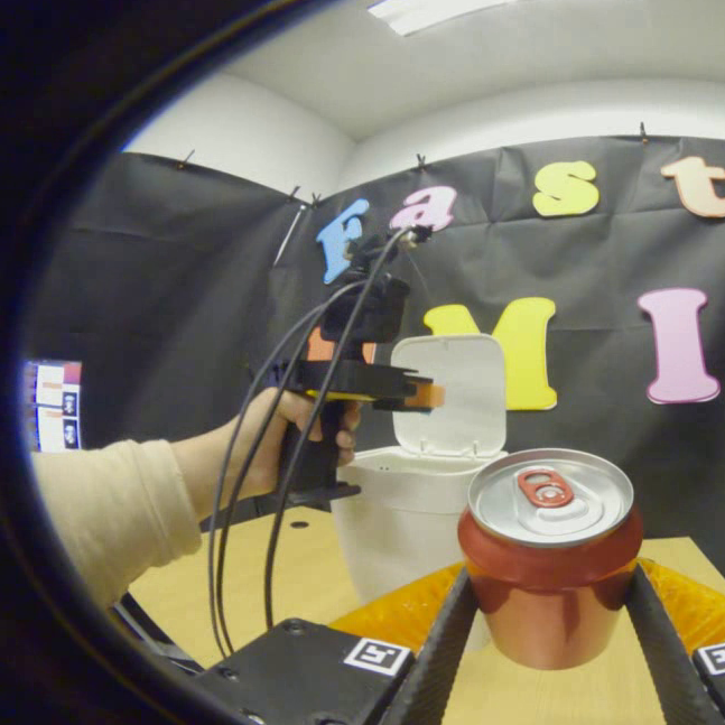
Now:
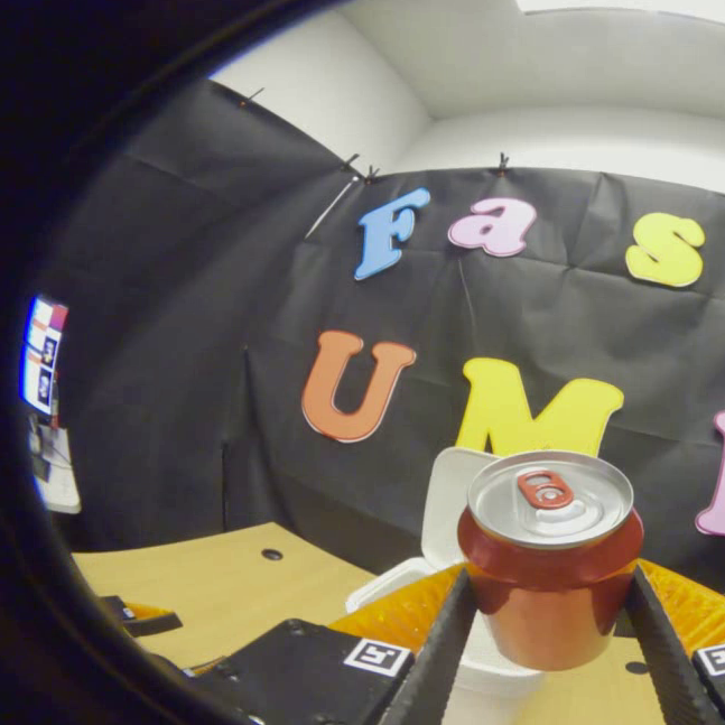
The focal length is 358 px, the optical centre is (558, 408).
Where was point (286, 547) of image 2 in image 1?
[310, 518]
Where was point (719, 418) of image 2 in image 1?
[642, 301]
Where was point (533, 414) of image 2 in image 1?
[485, 336]
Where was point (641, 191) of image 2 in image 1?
[537, 151]
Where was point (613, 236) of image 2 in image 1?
[520, 191]
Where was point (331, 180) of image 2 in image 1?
[282, 212]
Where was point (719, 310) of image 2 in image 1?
[623, 222]
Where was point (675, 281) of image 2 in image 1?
[578, 210]
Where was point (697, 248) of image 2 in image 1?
[591, 180]
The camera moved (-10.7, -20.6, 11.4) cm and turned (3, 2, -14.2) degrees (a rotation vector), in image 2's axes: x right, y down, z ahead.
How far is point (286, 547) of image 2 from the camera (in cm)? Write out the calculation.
In image 1: (310, 518)
Lens distortion: too large to triangulate
Depth ≈ 64.9 cm
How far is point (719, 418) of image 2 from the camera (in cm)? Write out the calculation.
In image 1: (642, 301)
Lens distortion: too large to triangulate
Depth ≈ 69.4 cm
